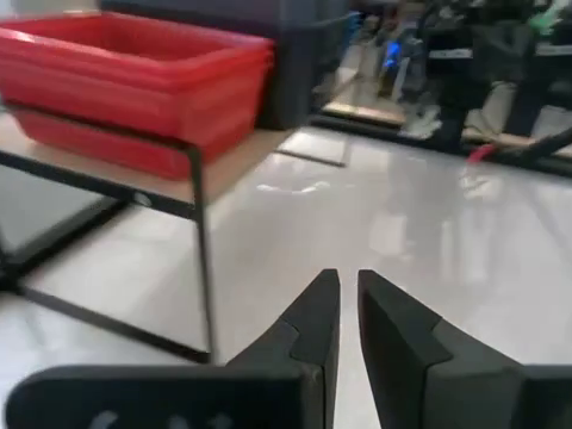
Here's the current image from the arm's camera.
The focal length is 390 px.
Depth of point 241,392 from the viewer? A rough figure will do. 35 millimetres
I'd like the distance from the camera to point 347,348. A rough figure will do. 315 millimetres
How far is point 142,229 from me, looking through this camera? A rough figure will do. 447 millimetres
